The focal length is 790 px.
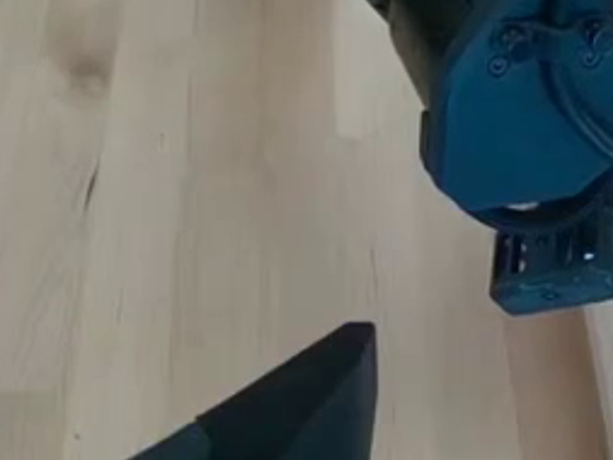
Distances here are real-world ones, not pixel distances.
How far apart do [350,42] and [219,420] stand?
1.670 ft

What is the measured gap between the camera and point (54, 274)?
47.6 centimetres

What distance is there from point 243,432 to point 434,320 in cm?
39.0

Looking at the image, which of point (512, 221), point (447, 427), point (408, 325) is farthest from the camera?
point (408, 325)

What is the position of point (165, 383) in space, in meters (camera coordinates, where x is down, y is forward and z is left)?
(0.082, 0.442, 0.071)

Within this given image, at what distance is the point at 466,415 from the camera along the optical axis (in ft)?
1.402

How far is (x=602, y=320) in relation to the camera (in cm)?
40.5

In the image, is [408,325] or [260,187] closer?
[408,325]

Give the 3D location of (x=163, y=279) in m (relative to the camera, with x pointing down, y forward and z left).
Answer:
(0.028, 0.473, 0.077)

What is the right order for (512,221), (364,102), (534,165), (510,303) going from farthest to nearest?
(364,102) → (510,303) → (512,221) → (534,165)

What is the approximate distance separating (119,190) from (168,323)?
9.4 cm

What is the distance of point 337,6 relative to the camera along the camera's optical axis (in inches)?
22.87

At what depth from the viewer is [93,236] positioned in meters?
0.488

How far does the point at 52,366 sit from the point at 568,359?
282 mm

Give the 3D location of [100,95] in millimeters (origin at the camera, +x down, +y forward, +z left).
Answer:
(-86, 539, 126)

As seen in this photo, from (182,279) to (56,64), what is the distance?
0.180 m

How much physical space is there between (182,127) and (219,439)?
0.464 m

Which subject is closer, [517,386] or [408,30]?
[408,30]

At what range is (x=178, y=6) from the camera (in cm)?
57.9

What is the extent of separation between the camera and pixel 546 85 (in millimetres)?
212

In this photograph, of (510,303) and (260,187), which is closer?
(510,303)

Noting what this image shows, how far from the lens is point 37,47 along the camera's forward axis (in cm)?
55.8

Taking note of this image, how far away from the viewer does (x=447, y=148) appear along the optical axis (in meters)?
0.221
